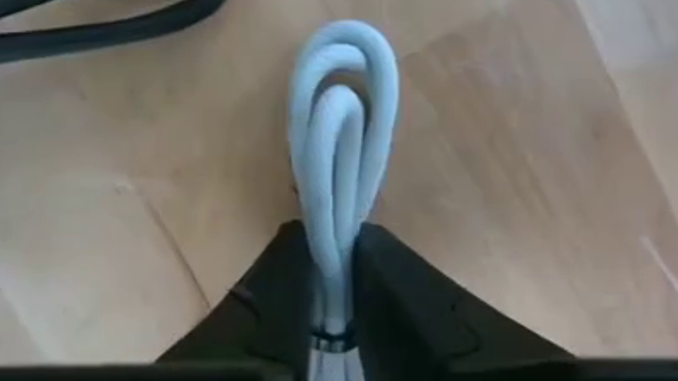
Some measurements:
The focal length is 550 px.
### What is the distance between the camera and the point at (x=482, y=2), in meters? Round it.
0.09m.

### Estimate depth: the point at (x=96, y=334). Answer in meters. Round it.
0.12m.

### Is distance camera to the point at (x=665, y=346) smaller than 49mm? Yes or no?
No.

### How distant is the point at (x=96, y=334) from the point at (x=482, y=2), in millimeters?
105mm.

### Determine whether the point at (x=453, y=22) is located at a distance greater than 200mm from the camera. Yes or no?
No.

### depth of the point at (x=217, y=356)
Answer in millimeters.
59mm.

